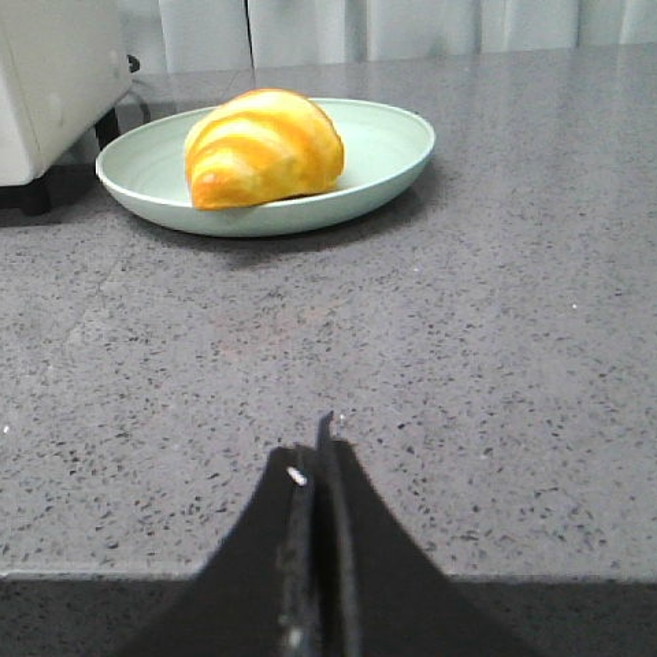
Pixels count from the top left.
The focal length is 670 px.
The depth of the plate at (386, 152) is 421 mm.
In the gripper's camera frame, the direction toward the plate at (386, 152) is up.
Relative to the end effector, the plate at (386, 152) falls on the right.
